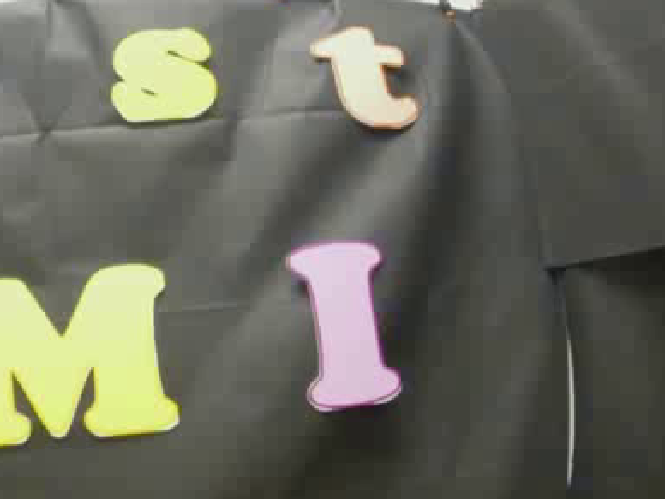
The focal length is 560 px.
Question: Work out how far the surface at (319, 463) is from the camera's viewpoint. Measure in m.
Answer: 0.841 m

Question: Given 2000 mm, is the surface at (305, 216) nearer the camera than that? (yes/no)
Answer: Yes

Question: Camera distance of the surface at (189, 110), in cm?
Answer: 101.2 cm

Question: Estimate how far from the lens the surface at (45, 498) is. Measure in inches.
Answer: 27.6 in

